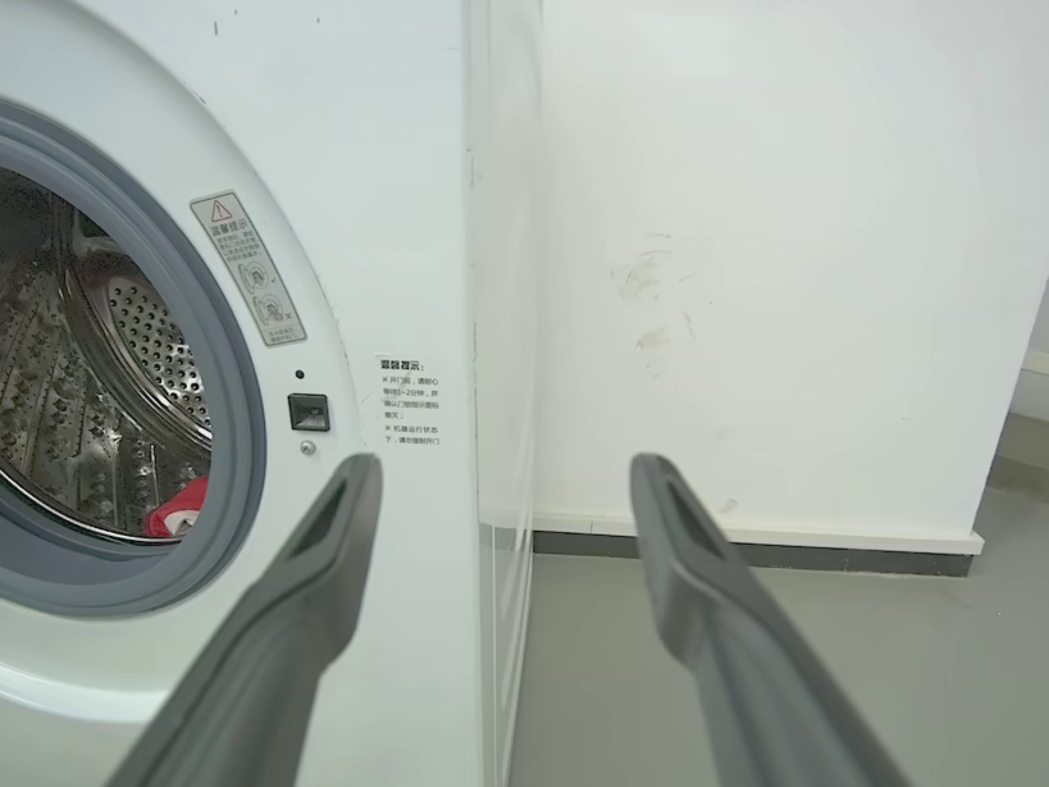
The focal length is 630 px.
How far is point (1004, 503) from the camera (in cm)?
117.9
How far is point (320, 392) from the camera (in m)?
0.36
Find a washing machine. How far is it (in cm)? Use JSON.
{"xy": [200, 137], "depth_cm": 30.8}
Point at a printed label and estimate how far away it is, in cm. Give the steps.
Position in the image: (218, 210)
Edges: (211, 196), (290, 341)
Size in pixels = sqrt((290 - 211)^2 + (341 - 196)^2) = 165 px
Physical size: about 8.3 cm
Distance from the camera = focal length * physical size / size in pixels = 630 * 8.3 / 165 = 31.7 cm
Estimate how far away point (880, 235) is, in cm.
82.5
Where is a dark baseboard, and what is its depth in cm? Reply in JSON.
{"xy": [553, 544], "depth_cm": 108.4}
